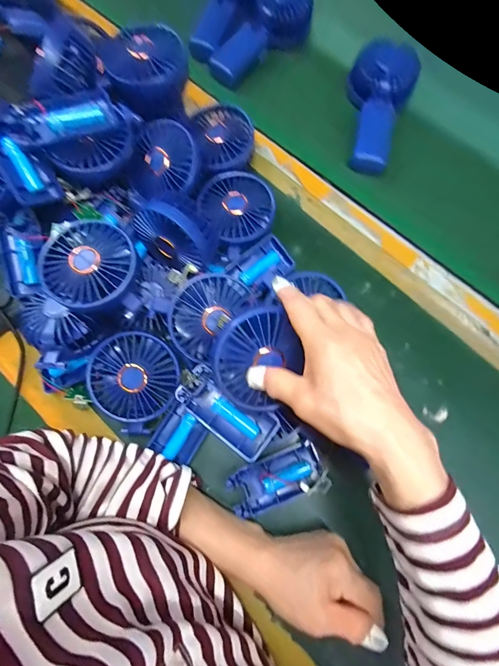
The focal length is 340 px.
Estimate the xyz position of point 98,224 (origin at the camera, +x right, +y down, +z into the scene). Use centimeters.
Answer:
(-14.1, -10.1, 31.6)

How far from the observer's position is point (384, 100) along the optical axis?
0.428m

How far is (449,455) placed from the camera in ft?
1.204

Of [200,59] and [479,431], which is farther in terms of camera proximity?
[200,59]

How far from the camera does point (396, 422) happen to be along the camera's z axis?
20.3 cm

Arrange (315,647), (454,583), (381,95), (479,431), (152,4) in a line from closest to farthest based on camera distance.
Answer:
(454,583), (315,647), (479,431), (381,95), (152,4)

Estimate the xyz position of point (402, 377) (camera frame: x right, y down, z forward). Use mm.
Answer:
(168, 49, 370)

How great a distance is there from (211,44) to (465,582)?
0.636 metres

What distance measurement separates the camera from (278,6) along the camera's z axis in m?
0.478

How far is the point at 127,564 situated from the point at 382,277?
361 millimetres

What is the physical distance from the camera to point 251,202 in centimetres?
38.0

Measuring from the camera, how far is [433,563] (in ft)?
0.618

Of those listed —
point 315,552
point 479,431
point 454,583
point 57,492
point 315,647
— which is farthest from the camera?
point 479,431

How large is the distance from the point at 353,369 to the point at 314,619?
204mm

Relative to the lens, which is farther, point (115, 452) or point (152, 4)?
point (152, 4)

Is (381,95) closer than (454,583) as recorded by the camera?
No

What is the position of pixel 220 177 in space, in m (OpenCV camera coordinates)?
(-0.034, -0.178, 0.387)

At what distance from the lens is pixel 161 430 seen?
0.345m

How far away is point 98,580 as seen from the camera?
193 millimetres

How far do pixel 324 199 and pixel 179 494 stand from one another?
36.4 cm

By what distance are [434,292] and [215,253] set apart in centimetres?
25.0

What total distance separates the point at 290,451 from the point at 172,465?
11.5cm

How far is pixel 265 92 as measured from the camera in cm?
54.3
